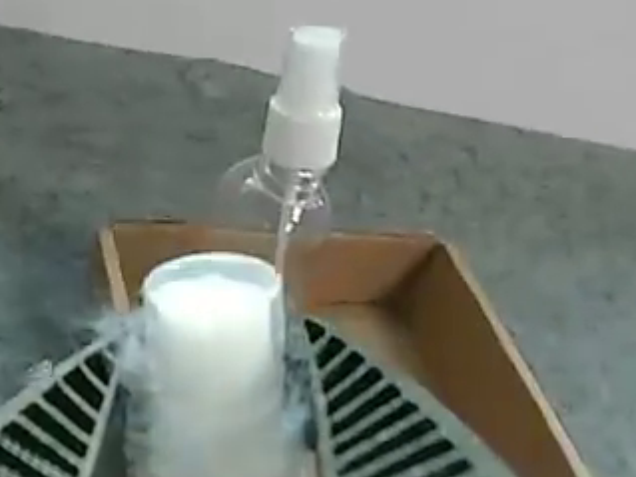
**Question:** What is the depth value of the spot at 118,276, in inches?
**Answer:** 12.0 in or so.

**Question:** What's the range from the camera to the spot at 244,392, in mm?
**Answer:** 119 mm from the camera.

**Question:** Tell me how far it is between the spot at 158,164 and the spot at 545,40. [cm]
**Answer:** I'd say 25.6 cm.

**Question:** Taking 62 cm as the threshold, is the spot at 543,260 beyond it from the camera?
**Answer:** No

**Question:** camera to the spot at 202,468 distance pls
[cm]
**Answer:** Somewhere near 12.1 cm.

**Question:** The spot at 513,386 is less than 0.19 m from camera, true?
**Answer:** No

